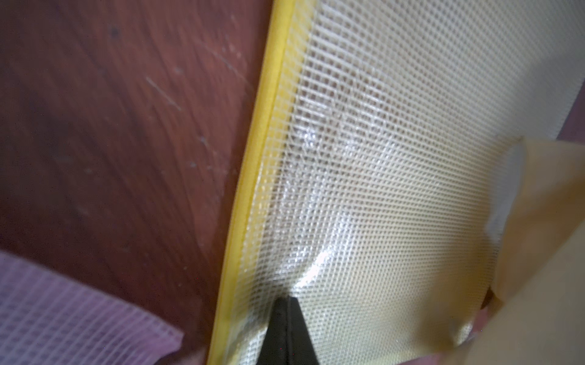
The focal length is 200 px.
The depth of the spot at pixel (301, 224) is 8.3 cm.
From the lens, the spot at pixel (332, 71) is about 6.7 cm away.
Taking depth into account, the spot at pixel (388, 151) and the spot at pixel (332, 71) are 4.0 cm apart.
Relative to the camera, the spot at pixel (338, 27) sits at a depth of 6.4 cm.
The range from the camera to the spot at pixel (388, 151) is 8.6 cm.
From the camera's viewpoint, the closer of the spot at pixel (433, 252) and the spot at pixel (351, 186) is the spot at pixel (351, 186).
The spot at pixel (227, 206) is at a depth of 7.2 cm.
